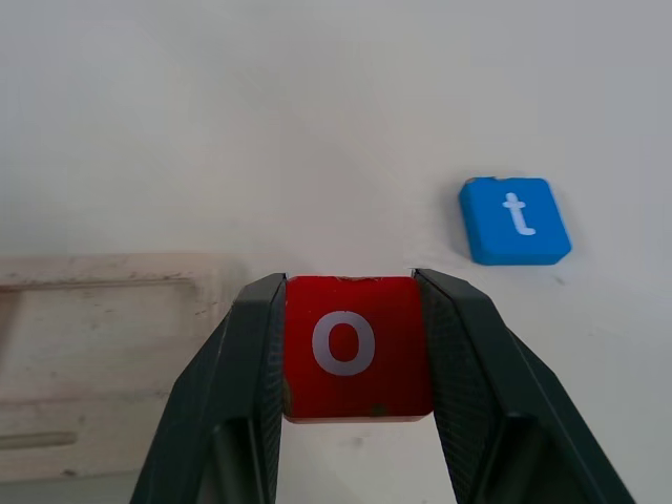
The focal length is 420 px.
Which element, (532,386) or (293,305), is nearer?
(532,386)

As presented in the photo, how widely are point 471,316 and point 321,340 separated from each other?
0.111 ft

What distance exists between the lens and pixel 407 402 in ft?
0.287

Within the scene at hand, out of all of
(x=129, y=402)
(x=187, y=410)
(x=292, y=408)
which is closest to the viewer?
(x=187, y=410)

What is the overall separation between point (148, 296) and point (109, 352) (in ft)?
0.068

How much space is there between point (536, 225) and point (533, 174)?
0.029 m

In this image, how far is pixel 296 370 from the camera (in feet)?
0.295

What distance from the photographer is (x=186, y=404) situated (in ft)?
0.200

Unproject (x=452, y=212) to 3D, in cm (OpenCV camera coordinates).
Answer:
(4.6, -1.5, 15.8)

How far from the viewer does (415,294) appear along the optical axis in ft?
0.319

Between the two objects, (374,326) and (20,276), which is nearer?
(374,326)

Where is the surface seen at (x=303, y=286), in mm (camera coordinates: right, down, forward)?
(-6, 8, 98)

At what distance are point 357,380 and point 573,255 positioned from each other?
10.4 centimetres

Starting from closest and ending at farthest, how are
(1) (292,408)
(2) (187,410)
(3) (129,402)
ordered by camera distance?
(2) (187,410), (1) (292,408), (3) (129,402)

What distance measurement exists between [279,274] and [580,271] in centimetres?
11.0

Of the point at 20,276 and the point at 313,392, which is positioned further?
the point at 20,276

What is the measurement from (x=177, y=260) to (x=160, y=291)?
12 millimetres

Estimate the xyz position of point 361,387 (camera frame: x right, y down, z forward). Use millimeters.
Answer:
(7, 29, 89)

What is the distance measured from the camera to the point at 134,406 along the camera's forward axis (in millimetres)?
122

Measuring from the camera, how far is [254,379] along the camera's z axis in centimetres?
6.2

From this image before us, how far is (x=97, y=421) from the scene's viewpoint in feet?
0.395

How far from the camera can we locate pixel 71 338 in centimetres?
13.2

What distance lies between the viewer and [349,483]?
102mm
